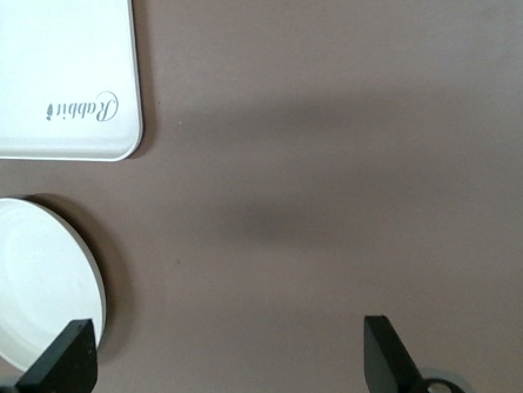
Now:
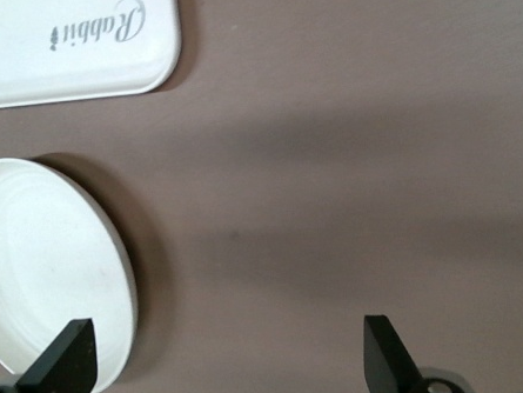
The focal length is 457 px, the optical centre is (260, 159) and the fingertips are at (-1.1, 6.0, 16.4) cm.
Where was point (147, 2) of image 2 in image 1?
[120, 97]
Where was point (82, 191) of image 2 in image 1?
[67, 225]
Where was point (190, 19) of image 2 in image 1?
[150, 112]
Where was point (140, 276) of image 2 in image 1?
[109, 286]
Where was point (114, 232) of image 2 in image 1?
[89, 254]
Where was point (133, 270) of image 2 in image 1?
[103, 281]
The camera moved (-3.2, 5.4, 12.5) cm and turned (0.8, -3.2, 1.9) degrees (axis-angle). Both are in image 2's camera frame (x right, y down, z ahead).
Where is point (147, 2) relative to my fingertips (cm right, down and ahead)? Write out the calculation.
Same point in image 1: (120, 97)
Lens distortion: small
Corrected for the turn = (120, 97) rotated by (-0.8, 3.2, -1.9) degrees = (146, 109)
Parallax in y = 109 - 2 = 107 px
Pixels from centre = 109 - 159 = -50 px
Depth = (focal length × move down - pixels from centre × move ahead) / parallax = (457 × 5.4 - (-50) × 12.5) / 107 = (2467.8 - (-625)) / 107 = 3092.8 / 107 = 28.9 cm
Right of the camera = (x - centre x) × depth / focal length = (147 - 260) × 28.9 / 457 = -7.1 cm
Down from the camera = (y - centre y) × depth / focal length = (2 - 159) × 28.9 / 457 = -9.9 cm
Offset = (right, down, depth) - fingertips = (-7.1, -9.9, 28.9) - (-1.1, 6.0, 16.4) = (-6.0, -15.9, 12.5) cm
Between the fingers? no
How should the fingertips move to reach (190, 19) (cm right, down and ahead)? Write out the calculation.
Same point in image 1: (150, 112)
Lens distortion: small
Corrected for the turn = (150, 112) rotated by (-0.8, 3.2, -1.9) degrees = (175, 122)
Parallax in y = 122 - 19 = 103 px
Pixels from centre = 122 - 159 = -37 px
Depth = (focal length × move down - pixels from centre × move ahead) / parallax = (457 × 5.4 - (-37) × 12.5) / 103 = (2467.8 - (-462.5)) / 103 = 2930.3 / 103 = 28.4 cm
Right of the camera = (x - centre x) × depth / focal length = (190 - 260) × 28.4 / 457 = -4.4 cm
Down from the camera = (y - centre y) × depth / focal length = (19 - 159) × 28.4 / 457 = -8.7 cm
Offset = (right, down, depth) - fingertips = (-4.4, -8.7, 28.4) - (-1.1, 6.0, 16.4) = (-3.3, -14.7, 12.0) cm
Between the fingers? no
